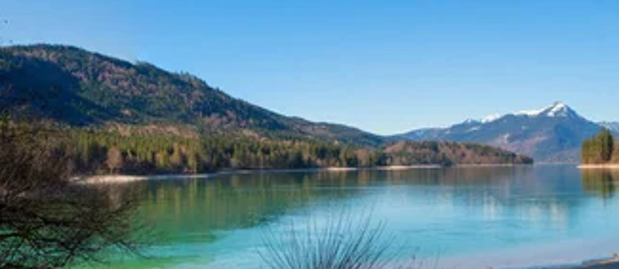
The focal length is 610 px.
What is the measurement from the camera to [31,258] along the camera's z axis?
55.4 ft

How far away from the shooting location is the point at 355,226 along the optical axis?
128 ft

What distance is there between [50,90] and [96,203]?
136 inches

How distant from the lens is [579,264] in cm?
2394

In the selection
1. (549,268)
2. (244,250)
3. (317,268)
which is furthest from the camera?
(244,250)

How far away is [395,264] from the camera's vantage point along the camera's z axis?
25969mm

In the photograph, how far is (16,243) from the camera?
1690cm

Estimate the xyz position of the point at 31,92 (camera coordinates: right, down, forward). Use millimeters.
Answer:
(-6792, -1025, 16611)

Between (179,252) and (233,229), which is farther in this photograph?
(233,229)

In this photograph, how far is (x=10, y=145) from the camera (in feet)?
57.3

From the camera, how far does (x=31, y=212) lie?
1666 cm

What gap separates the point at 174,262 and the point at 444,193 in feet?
176

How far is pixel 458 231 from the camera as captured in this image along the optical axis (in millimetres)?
37978

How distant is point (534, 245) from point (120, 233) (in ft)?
70.5

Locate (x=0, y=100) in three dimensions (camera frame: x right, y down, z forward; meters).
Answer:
(-7.68, -0.85, 17.03)

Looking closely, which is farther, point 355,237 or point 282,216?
point 282,216

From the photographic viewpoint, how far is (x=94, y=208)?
17936 millimetres

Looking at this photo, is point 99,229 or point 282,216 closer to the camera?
point 99,229

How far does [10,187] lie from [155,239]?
64.1ft

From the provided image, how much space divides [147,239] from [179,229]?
7.07 meters

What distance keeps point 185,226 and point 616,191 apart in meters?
50.9

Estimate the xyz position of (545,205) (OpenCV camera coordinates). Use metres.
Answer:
(22.01, 6.57, 54.33)

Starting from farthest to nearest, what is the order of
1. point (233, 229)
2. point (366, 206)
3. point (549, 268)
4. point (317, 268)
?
1. point (366, 206)
2. point (233, 229)
3. point (549, 268)
4. point (317, 268)
